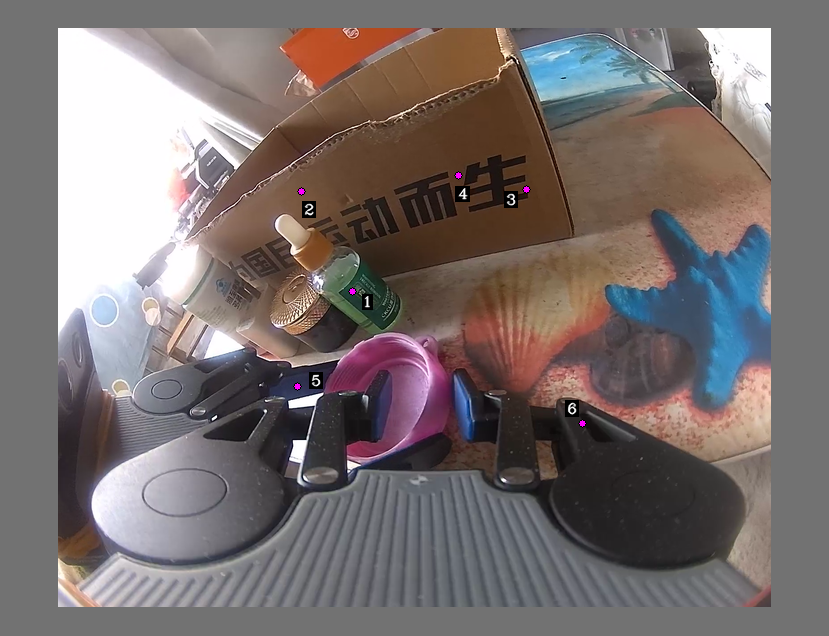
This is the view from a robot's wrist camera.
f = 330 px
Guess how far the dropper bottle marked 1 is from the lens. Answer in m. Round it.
The depth is 0.19 m.

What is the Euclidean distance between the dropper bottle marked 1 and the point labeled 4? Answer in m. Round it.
I'd say 0.09 m.

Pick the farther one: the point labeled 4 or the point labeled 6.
Looks like the point labeled 4.

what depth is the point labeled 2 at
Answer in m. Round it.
The camera is 0.18 m from the point labeled 2.

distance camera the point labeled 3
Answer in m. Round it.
0.16 m, roughly.

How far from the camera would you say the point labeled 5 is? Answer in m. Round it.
That's 0.18 m.

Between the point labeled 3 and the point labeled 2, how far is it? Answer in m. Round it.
I get 0.13 m.

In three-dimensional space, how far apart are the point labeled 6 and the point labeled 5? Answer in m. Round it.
I get 0.15 m.

